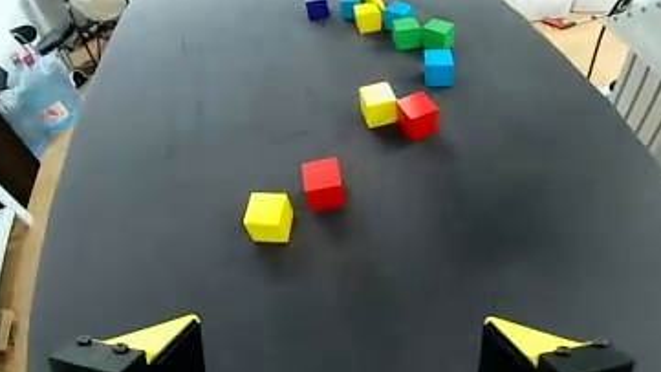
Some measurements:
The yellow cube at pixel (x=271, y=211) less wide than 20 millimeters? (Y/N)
N
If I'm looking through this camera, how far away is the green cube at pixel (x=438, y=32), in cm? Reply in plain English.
From the viewpoint of this photo, the green cube at pixel (x=438, y=32) is 42.7 centimeters away.
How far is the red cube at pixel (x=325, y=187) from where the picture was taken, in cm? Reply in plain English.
The camera sees the red cube at pixel (x=325, y=187) at a depth of 31.0 centimeters.
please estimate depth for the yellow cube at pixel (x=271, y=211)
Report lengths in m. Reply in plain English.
The camera is separated from the yellow cube at pixel (x=271, y=211) by 0.302 meters.
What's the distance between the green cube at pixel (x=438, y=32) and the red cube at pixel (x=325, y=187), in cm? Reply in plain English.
The real-world distance between the green cube at pixel (x=438, y=32) and the red cube at pixel (x=325, y=187) is approximately 25.3 centimeters.
